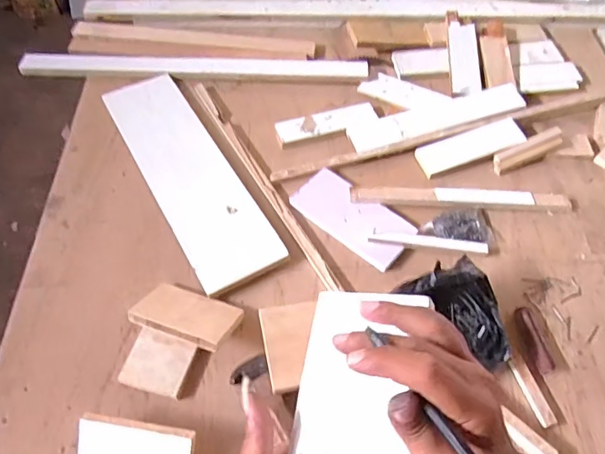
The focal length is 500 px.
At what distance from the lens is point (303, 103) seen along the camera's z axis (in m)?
1.021

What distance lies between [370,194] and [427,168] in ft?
0.490

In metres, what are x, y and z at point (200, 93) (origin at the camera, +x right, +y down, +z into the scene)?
(-0.209, -0.275, 1.023)

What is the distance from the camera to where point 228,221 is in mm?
855

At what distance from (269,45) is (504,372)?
0.814 metres

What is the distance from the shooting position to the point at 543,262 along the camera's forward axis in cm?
83.1

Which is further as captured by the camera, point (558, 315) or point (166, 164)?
point (166, 164)

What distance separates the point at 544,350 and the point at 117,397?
24.79 inches

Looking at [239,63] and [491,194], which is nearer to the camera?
[491,194]

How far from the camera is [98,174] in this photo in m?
0.914

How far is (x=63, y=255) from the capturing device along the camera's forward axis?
0.818 m

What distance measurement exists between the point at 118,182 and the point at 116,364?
1.100 feet

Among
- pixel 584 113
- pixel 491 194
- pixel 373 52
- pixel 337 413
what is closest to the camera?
pixel 337 413

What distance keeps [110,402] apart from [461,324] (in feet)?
1.747

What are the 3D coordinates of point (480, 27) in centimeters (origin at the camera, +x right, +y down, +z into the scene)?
(39.3, -44.0, 108.8)

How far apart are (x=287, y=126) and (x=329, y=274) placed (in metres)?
0.325

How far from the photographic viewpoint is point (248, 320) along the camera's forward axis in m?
0.768

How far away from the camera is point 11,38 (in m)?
2.080

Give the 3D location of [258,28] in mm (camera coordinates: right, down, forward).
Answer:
(-99, -447, 1120)

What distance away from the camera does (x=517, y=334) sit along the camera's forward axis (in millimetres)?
750

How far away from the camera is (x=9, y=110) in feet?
6.155

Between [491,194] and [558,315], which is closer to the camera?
[558,315]

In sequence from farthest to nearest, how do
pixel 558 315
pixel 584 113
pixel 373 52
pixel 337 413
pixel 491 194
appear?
pixel 373 52
pixel 584 113
pixel 491 194
pixel 558 315
pixel 337 413
